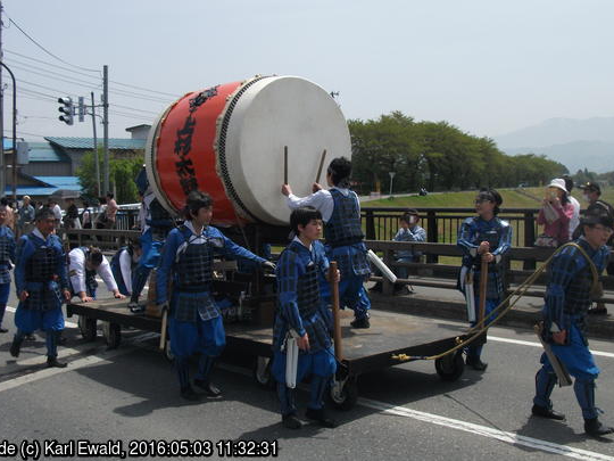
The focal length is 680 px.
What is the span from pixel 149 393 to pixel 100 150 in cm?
5382

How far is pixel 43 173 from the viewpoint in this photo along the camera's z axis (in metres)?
59.1

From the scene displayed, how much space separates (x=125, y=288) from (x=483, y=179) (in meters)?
54.9

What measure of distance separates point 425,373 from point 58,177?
57382mm

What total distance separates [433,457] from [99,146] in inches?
2363

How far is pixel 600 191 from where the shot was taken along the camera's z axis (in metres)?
10.2

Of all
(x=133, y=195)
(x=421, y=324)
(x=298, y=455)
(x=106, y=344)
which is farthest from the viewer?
(x=133, y=195)

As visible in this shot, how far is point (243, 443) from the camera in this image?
493 cm

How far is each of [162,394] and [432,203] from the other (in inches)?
1161

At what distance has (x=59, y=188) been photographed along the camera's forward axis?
178 feet

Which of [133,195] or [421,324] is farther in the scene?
[133,195]

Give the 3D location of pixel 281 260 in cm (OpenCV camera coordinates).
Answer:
(-19, 22, 510)

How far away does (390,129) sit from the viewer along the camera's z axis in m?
47.6

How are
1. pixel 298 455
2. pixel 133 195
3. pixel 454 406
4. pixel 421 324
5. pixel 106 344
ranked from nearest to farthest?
pixel 298 455, pixel 454 406, pixel 421 324, pixel 106 344, pixel 133 195

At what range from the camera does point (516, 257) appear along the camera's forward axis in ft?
31.3

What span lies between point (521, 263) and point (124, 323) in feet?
33.6

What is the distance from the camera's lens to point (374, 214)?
48.6 ft

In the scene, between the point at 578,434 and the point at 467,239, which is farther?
the point at 467,239

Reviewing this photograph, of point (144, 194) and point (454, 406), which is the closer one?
point (454, 406)

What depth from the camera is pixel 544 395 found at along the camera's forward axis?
5.38m

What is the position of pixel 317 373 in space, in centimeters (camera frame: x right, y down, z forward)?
(8, 106, 508)

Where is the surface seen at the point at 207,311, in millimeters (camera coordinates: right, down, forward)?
(-869, 704, 5952)

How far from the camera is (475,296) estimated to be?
6.93 m
